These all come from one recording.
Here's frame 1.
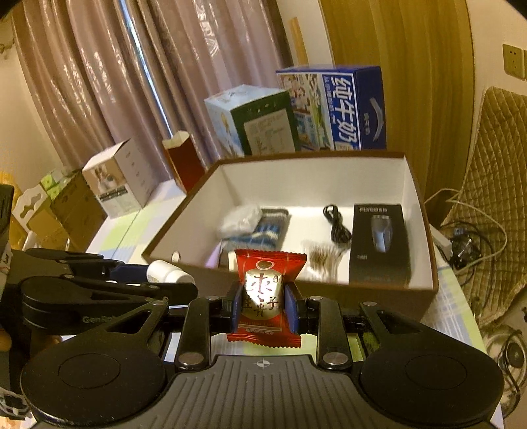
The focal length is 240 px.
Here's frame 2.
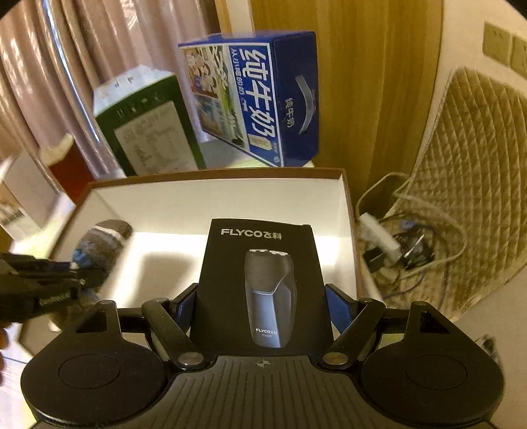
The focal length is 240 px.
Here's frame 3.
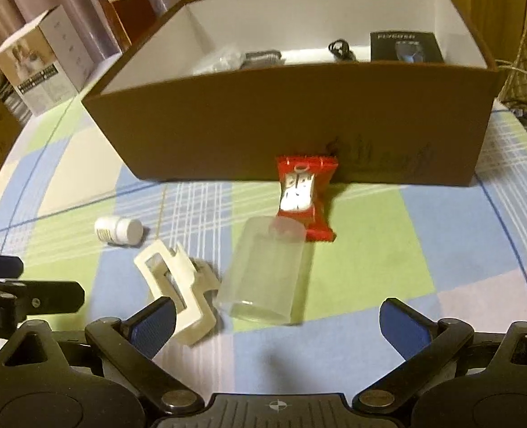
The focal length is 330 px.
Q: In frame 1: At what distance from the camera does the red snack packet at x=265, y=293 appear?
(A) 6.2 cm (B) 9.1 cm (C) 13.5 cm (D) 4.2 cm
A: C
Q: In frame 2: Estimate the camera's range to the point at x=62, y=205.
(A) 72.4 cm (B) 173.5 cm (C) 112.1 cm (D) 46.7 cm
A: D
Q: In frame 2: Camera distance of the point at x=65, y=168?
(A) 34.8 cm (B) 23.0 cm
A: A
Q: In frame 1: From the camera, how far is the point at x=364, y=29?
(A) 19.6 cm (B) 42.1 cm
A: B
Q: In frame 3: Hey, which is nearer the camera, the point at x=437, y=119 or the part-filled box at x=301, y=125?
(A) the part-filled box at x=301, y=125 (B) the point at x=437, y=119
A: B
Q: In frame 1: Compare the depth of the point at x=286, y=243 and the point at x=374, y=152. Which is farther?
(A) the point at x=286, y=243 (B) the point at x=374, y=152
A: A
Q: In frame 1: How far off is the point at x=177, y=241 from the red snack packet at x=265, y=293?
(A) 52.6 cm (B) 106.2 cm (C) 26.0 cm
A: C
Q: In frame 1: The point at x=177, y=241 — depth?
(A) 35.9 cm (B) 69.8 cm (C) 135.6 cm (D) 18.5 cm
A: A
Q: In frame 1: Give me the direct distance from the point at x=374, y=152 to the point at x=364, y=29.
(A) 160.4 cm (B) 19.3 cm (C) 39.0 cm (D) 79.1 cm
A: C
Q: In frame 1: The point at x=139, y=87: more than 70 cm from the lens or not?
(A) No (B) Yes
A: B
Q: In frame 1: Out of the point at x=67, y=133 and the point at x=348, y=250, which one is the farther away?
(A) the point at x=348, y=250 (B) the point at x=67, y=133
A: B
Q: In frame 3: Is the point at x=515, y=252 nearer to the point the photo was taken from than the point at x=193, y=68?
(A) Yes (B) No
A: A
